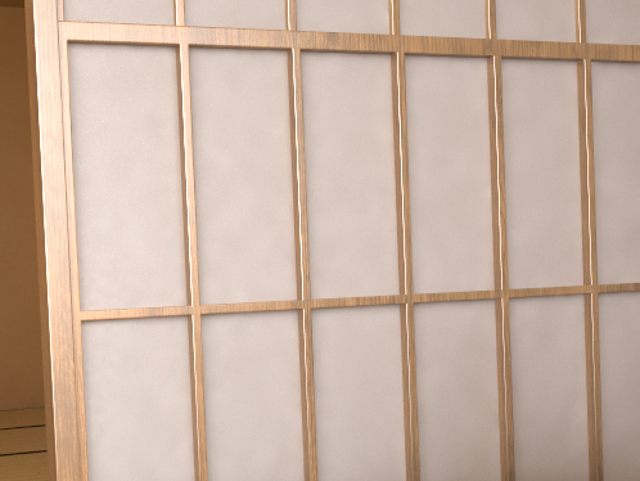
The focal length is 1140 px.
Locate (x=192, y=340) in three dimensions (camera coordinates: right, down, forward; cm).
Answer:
(-14, 11, 122)

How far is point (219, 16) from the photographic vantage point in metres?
2.67

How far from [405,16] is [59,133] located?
2060 mm

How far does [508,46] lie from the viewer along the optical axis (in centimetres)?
142

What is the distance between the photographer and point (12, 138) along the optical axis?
7.02m

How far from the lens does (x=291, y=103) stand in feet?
4.26

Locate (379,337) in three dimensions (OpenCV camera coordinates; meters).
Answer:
(0.14, 0.24, 2.77)

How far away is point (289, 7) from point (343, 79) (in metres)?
1.50

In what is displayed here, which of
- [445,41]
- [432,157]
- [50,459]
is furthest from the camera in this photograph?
[432,157]

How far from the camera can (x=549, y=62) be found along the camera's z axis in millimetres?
3090

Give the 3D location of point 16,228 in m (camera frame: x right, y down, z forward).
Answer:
(-1.89, -0.08, 6.99)

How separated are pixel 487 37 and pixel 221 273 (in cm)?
111

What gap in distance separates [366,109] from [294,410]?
85 centimetres

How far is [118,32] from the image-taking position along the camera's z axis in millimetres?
1201

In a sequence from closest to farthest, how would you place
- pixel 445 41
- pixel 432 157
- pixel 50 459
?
pixel 50 459
pixel 445 41
pixel 432 157

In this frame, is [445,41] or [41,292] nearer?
[41,292]

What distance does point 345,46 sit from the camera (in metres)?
1.32

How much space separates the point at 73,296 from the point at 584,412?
2.03 meters

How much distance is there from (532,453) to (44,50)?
87.2 inches

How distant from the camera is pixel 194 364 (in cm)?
122

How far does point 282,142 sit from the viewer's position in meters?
2.54
